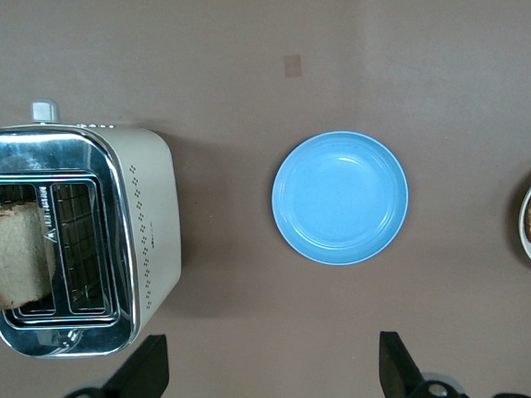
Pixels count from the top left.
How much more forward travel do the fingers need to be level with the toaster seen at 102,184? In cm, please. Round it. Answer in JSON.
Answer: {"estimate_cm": 19}
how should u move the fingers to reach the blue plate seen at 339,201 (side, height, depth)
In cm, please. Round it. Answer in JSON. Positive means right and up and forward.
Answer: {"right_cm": 7, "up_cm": 4, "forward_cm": 38}
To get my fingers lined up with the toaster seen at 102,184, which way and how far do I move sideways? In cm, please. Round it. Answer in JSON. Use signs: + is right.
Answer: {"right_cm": -18}
